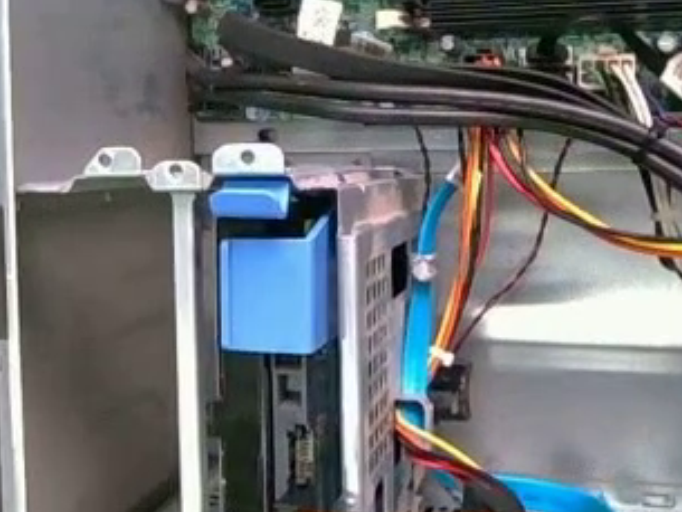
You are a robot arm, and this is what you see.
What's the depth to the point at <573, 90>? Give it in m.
Roughly 0.264 meters from the viewpoint.

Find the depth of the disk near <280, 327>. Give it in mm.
About 203 millimeters from the camera.

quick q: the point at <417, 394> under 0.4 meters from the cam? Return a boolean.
true

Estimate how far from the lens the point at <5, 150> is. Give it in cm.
Depth: 20.5 centimeters.

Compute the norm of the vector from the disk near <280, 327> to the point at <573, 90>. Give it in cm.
Around 12.3 centimeters.

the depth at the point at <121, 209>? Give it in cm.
30.8 centimeters.

